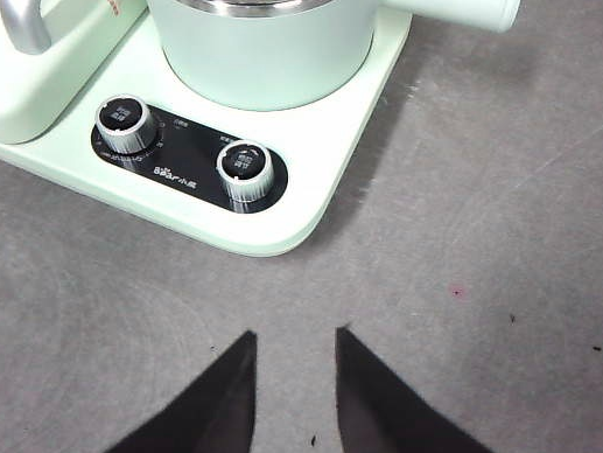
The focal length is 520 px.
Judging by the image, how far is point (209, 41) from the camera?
30.6 cm

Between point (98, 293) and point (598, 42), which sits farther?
point (598, 42)

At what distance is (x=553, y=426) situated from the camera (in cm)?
31.3

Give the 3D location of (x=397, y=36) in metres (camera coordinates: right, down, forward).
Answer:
(0.070, -0.139, 0.385)

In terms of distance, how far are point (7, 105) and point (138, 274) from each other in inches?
5.19

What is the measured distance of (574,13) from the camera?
46.8cm

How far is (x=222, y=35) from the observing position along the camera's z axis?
0.298 m

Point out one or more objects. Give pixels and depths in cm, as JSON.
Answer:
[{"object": "table", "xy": [518, 294], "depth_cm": 35.0}]

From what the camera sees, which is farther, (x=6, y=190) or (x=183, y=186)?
(x=6, y=190)

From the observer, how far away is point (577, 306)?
1.136 feet

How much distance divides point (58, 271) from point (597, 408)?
353 mm

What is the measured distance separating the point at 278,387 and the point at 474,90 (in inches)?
11.05

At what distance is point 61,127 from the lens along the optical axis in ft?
1.129

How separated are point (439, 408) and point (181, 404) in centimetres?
26.5

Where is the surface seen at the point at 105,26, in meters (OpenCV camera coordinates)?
(-0.134, -0.137, 0.357)

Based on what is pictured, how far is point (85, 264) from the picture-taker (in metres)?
0.362

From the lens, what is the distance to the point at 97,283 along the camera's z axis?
35.5 centimetres
